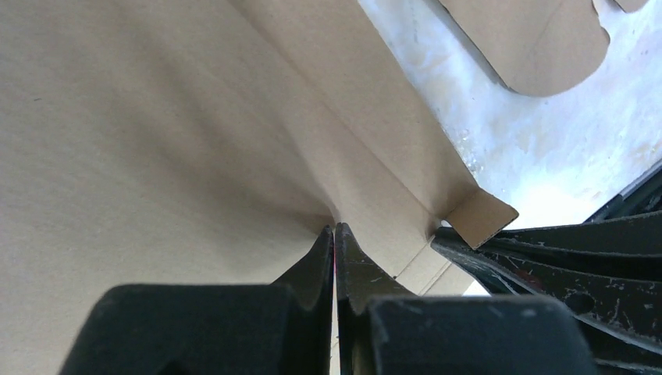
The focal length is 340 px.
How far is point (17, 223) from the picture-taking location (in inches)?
3.83

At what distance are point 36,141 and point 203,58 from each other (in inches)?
1.97

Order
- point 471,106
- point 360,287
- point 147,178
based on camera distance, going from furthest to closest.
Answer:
point 471,106
point 147,178
point 360,287

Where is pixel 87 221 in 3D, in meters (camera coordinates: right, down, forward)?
(-0.079, 0.011, 0.106)

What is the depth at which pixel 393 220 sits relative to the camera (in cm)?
17.1

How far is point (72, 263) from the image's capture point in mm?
110

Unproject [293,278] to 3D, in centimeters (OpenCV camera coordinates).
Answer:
(-1.1, 2.4, 8.8)

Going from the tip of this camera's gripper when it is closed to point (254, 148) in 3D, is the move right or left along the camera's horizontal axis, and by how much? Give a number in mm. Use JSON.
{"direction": "left", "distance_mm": 29}

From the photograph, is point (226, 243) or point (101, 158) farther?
point (226, 243)

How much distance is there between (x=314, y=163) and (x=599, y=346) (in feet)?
0.419

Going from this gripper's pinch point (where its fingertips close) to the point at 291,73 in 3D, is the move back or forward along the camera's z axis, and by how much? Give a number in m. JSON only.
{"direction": "back", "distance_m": 0.036}

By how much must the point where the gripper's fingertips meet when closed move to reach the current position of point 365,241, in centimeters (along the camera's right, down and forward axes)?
(1.5, 0.8, 1.9)

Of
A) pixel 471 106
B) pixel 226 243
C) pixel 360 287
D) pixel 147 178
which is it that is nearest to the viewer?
pixel 360 287

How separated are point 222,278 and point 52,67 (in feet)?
0.302

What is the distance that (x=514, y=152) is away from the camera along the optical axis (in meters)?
0.197

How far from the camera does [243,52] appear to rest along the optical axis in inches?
4.08

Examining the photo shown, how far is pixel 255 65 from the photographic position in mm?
107

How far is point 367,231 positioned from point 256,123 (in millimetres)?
79

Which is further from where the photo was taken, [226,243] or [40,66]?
[226,243]

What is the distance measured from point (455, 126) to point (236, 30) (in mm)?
110

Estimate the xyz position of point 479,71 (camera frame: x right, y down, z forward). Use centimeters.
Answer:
(6.6, -5.3, 15.4)

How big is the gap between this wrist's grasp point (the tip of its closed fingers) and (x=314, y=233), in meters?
0.010

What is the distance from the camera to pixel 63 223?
103 mm

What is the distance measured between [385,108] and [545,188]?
162 millimetres

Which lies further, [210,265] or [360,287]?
[210,265]

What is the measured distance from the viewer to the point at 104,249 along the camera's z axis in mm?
113

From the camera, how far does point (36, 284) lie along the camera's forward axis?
0.108 m
